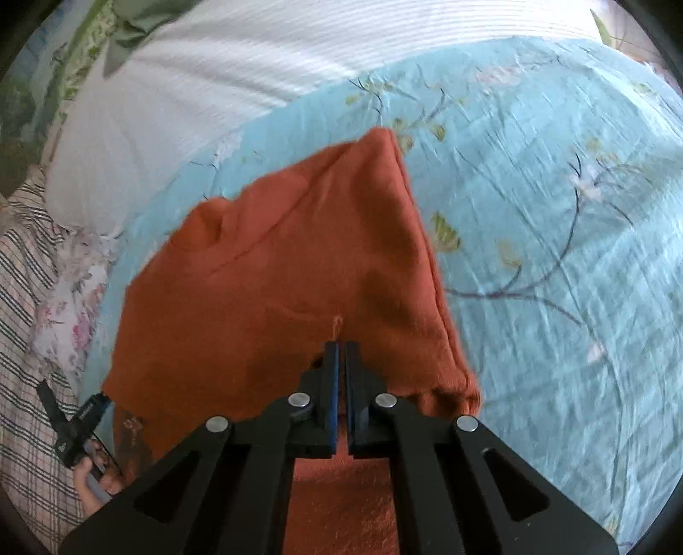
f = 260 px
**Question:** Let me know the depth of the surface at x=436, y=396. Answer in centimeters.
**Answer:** 10.4 cm.

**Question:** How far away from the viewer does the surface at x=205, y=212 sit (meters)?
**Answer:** 0.266 m.

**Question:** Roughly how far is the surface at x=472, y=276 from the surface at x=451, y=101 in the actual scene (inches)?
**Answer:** 7.2 in.

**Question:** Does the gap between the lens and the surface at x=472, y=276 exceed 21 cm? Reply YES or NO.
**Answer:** NO.

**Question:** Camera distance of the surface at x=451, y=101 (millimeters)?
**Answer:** 192 mm.

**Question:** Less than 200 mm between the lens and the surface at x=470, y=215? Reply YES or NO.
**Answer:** YES.

